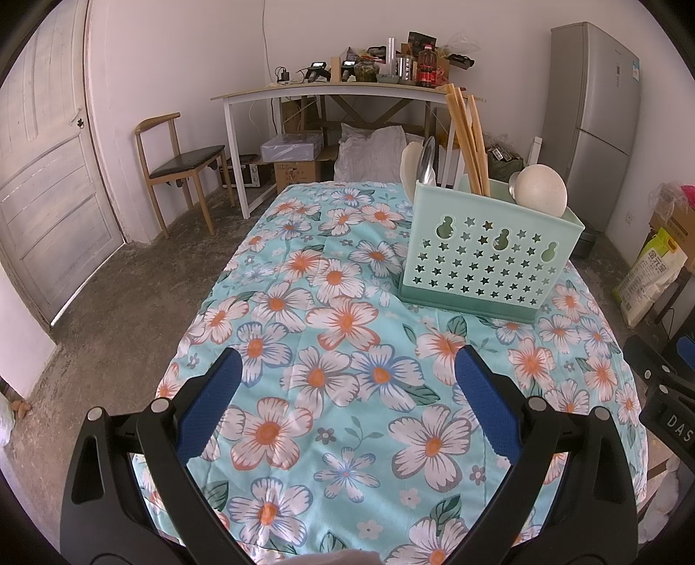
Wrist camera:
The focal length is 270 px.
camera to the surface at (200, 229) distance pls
approximately 138.2 centimetres
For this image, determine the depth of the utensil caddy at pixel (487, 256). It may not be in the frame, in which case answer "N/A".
approximately 24.6 centimetres
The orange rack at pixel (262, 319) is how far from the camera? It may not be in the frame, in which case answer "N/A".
N/A
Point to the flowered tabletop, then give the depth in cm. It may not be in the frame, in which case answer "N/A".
(330, 330), 26.6 centimetres
